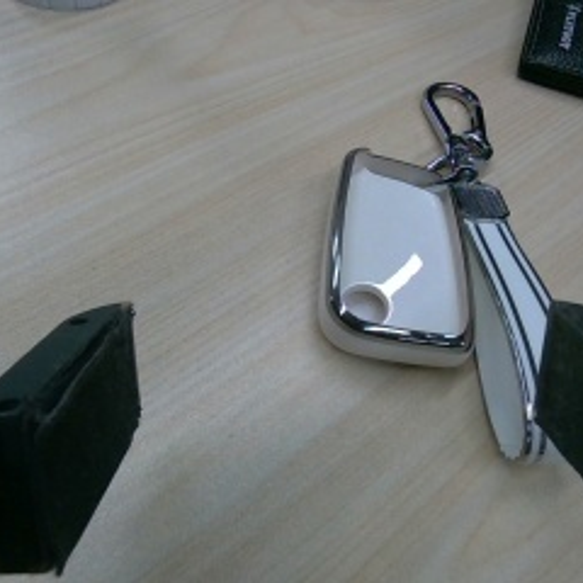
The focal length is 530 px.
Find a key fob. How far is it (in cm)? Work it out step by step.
Position in the image: (394, 312)
Endpoints: (327, 250), (465, 265)
Size in the image = √((465 − 327)² + (265 − 250)²) = 139 px
Real size ≈ 3.9 cm
Distance from the camera = focal length × real size / size in the image = 530 × 3.9 / 139 = 14.9 cm
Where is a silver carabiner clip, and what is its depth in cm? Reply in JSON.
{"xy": [465, 144], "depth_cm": 18.5}
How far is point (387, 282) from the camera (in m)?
0.144
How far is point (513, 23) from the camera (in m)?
0.244
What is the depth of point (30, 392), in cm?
6.5
